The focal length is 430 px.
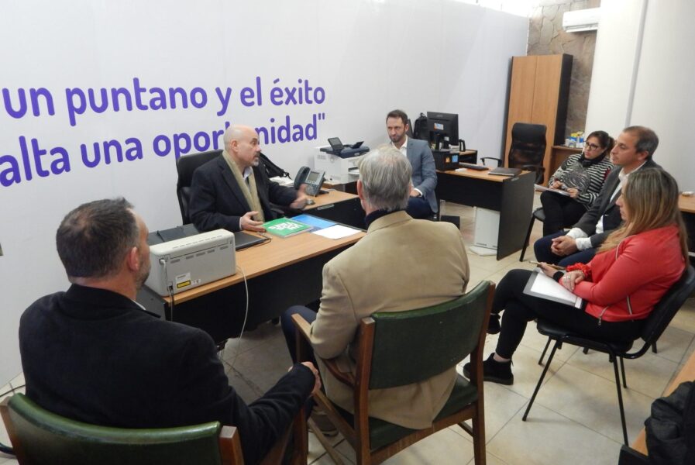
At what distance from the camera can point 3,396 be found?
7.91ft

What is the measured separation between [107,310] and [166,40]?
278 centimetres

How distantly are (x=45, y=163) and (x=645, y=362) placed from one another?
3.79 meters

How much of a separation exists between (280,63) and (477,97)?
356cm

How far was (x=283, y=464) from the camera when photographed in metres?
1.35

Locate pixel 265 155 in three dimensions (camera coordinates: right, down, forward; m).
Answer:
(-0.74, -0.70, 3.90)

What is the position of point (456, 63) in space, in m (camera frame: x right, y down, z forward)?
(1.47, -2.27, 5.82)

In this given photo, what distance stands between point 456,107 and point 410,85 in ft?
3.49

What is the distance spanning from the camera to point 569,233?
9.91 feet

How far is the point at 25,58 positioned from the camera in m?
2.51

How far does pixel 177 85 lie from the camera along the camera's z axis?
10.6ft

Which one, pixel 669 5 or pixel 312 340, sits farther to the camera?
pixel 669 5

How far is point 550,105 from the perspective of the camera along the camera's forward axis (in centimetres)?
652

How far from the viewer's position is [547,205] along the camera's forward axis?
149 inches

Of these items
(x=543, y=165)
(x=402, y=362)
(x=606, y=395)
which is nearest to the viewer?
(x=402, y=362)

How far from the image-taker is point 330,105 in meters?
4.45

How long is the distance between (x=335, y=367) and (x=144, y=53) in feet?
8.79

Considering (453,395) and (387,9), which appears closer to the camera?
(453,395)

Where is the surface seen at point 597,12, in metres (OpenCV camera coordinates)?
(3.45, -3.03, 5.96)

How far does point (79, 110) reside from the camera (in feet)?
9.11

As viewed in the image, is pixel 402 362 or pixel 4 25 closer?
pixel 402 362

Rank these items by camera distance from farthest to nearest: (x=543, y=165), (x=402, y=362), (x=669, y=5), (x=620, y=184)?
(x=543, y=165), (x=669, y=5), (x=620, y=184), (x=402, y=362)

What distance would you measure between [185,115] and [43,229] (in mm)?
1261
